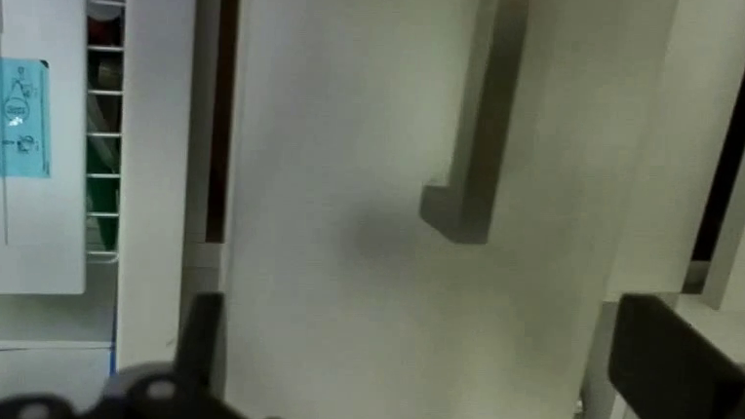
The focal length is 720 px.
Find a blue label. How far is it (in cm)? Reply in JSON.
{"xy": [4, 81], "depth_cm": 55.0}
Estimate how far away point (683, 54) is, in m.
0.474
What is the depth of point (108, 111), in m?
0.601
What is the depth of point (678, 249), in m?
0.530
